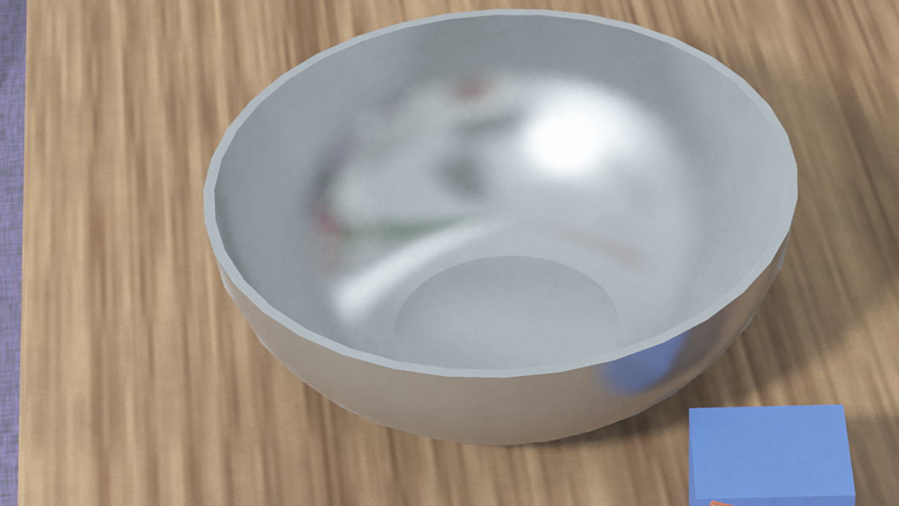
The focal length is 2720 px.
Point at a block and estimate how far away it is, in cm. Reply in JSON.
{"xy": [770, 456], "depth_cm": 69.4}
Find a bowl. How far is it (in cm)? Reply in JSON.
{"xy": [501, 221], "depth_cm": 81.6}
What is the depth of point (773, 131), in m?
0.76
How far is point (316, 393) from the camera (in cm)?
77.1
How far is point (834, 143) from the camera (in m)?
0.85
